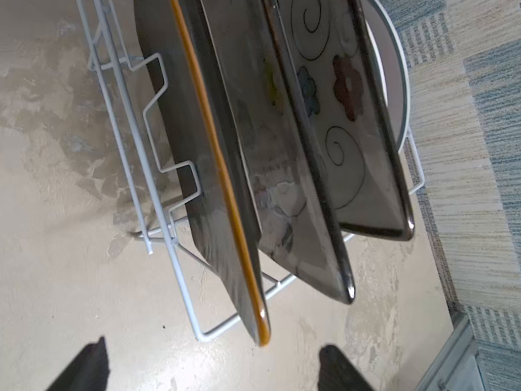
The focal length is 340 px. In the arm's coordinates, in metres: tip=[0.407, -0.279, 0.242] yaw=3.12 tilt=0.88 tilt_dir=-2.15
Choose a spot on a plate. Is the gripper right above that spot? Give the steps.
Plate: at (171, 21)
Spot straight below the gripper: (65, 297)
Error right in the picture: about -0.006 m, ignoring height (the point only appears right of the landing spot because of the viewpoint)
Error up in the picture: about 0.113 m
Picture right, in the arm's axes = (cos(yaw), sin(yaw)) = (cos(3.12), sin(3.12)) = (-1.000, 0.022)
Picture up, in the arm's axes = (-sin(yaw), cos(yaw)) = (-0.022, -1.000)
Move = error right * picture right + error up * picture up = -0.006 * (-1.000, 0.022) + 0.113 * (-0.022, -1.000) = (0.004, -0.113) m
Target = tip + move = (0.407, -0.279) + (0.004, -0.113) = (0.411, -0.392) m
Length of the move = sqrt(0.004^2 + (-0.113)^2) = 0.113 m
Lined up (within 0.02 m)? 0.113 >= 0.02, so no
